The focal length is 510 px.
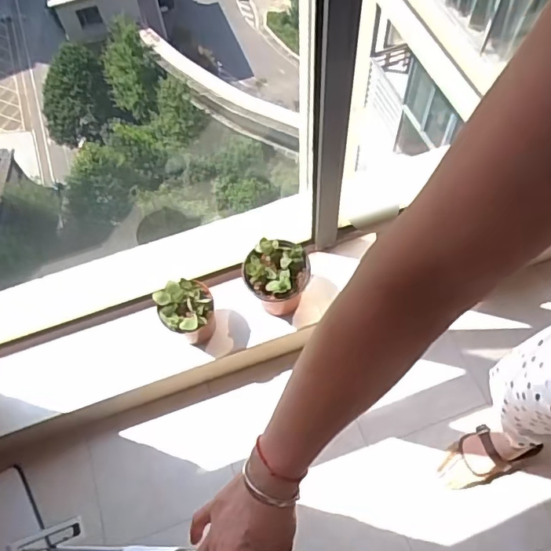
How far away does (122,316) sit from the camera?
45.11 inches

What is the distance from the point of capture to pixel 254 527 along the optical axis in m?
0.436

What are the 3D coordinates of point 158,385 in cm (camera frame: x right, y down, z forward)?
(-26.1, 24.6, 113.1)

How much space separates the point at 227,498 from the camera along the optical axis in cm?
47.0

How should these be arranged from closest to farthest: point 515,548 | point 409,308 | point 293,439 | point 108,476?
point 409,308
point 293,439
point 515,548
point 108,476

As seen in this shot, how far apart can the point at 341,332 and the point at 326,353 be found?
21 millimetres

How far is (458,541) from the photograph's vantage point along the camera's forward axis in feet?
3.400

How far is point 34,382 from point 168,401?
290 mm

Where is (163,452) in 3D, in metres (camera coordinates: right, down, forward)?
(-0.255, 0.403, 1.155)

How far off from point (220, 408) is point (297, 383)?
2.841 feet

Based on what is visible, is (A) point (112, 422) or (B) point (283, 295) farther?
(A) point (112, 422)

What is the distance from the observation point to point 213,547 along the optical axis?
1.499 ft

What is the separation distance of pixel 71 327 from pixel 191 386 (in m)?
0.303

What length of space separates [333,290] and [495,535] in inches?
23.92

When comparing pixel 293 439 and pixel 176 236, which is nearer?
pixel 293 439

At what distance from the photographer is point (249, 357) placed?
114.6cm

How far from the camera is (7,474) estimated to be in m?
1.105

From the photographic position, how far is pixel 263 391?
120.4 centimetres

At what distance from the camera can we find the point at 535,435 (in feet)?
3.101

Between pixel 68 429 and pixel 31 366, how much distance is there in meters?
0.163

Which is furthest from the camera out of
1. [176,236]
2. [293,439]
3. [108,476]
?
[176,236]

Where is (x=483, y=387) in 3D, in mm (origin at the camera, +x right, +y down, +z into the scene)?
(476, 257, 1165)

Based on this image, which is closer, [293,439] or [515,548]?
[293,439]
